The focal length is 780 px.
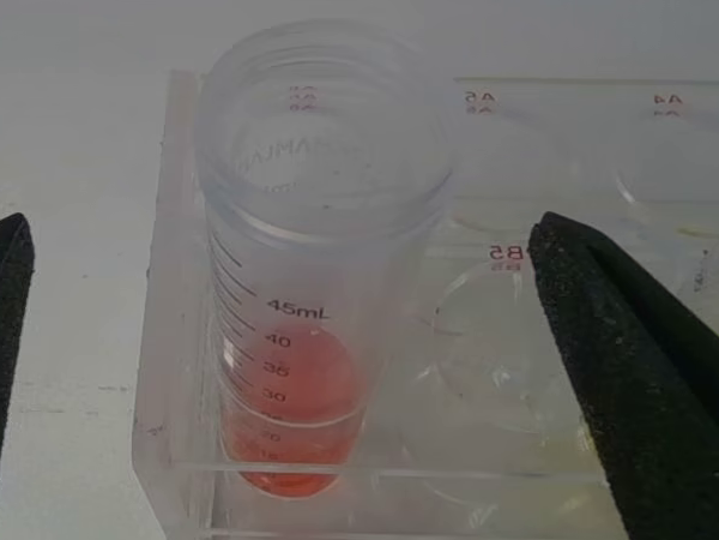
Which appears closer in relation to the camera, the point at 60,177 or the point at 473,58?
the point at 60,177

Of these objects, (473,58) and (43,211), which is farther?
(473,58)

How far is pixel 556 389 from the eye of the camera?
209 millimetres

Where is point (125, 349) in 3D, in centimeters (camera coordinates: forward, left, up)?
(20.2, 6.3, -2.2)

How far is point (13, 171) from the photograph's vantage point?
0.741 ft

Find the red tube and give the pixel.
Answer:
(306, 316)

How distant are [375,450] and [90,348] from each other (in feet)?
0.262

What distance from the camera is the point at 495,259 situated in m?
0.229

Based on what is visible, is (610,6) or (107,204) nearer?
(107,204)

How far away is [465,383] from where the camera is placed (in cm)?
20.8

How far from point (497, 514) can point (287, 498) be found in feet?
0.166

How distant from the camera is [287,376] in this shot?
13.2cm

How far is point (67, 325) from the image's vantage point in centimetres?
20.3

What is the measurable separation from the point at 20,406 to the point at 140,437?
0.110ft

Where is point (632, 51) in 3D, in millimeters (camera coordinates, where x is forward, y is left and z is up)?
(277, -90, 73)

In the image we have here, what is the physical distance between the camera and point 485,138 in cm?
25.2

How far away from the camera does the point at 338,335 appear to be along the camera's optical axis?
124 mm

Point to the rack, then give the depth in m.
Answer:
(185, 486), 0.186 m

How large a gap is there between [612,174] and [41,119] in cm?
17.9
